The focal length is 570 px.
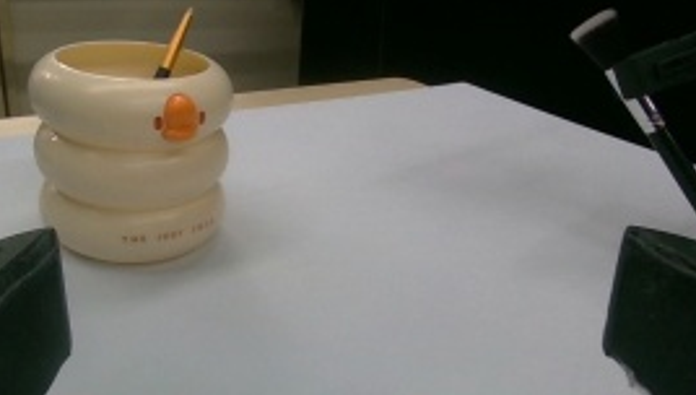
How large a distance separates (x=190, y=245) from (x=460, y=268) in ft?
0.518

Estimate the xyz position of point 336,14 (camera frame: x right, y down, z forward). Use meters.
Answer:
(-0.035, -0.490, 1.528)

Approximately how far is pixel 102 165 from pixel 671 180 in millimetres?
490

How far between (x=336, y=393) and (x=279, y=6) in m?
1.822

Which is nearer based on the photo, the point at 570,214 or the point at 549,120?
the point at 570,214

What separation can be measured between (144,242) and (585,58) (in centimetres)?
104.2

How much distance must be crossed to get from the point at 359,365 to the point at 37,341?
0.192 meters

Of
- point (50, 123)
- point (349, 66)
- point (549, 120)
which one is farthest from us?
point (349, 66)

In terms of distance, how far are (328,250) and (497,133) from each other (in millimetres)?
316

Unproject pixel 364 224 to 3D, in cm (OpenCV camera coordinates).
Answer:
(1.0, 1.8, 37.0)

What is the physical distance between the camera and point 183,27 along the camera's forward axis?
31.2 centimetres

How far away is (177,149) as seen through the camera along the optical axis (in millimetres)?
267

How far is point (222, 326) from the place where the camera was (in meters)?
0.258

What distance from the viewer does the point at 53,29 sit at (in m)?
1.394

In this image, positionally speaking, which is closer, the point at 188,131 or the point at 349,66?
the point at 188,131

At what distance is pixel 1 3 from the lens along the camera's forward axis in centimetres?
127.4

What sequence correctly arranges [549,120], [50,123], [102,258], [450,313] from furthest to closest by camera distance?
[549,120]
[450,313]
[102,258]
[50,123]

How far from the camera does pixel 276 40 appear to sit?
194.4 centimetres

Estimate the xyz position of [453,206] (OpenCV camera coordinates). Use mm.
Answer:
(74, 7, 419)

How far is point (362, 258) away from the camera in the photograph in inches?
13.11

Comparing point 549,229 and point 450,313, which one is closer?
point 450,313

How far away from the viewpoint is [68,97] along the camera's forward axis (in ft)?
0.799

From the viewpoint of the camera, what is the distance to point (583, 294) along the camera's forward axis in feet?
1.116
